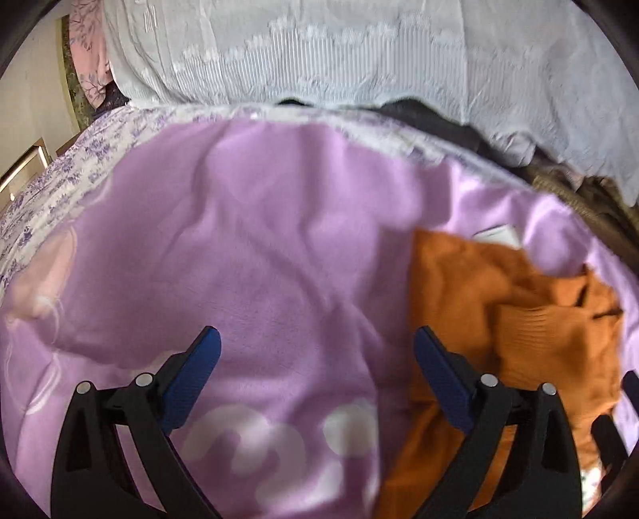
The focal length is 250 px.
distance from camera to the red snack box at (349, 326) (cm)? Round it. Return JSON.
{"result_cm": null}
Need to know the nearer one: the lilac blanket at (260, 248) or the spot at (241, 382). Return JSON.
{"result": "spot at (241, 382)"}
